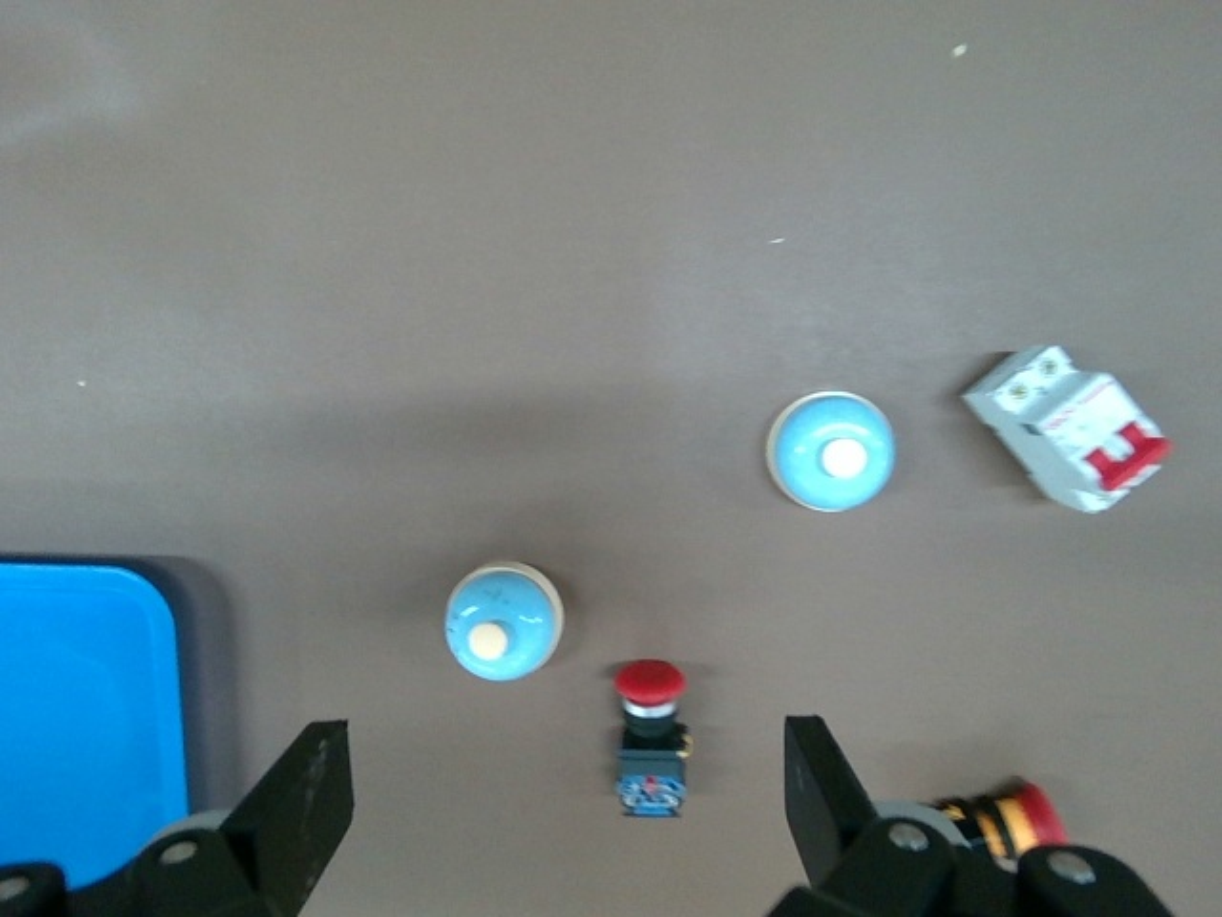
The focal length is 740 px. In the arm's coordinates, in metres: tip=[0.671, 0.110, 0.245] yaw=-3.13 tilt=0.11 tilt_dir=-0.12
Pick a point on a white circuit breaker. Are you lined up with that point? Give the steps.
White circuit breaker: pixel (1066, 421)
Where the gripper would land: (641, 523)
Gap right in the picture: about 0.193 m
Gap up in the picture: about 0.059 m
Picture right, in the arm's axes = (cos(yaw), sin(yaw)) = (cos(-3.13), sin(-3.13)) = (-1.000, -0.012)
Picture up, in the arm's axes = (-sin(yaw), cos(yaw)) = (0.012, -1.000)
Move = gap right * picture right + gap up * picture up = 0.193 * (-1.000, -0.012) + 0.059 * (0.012, -1.000) = (-0.192, -0.061) m
Goal = tip + move = (0.671, 0.110) + (-0.192, -0.061) = (0.479, 0.049) m
Length of the move = sqrt((-0.192)^2 + (-0.061)^2) = 0.201 m
Lined up (within 0.02 m)? 0.201 >= 0.02, so no
